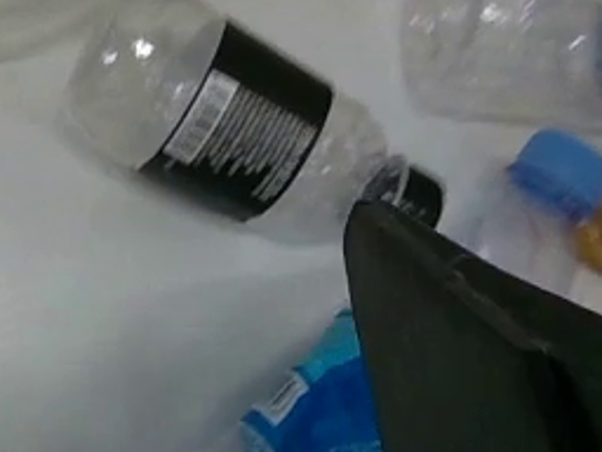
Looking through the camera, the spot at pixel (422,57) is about 39 cm away.
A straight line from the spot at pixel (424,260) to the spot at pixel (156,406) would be 23 cm long.
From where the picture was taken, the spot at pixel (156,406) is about 33 cm away.
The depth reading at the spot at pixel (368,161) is 32 cm.
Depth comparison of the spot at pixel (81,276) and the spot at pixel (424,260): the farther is the spot at pixel (81,276).
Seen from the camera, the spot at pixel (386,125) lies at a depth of 38 cm.
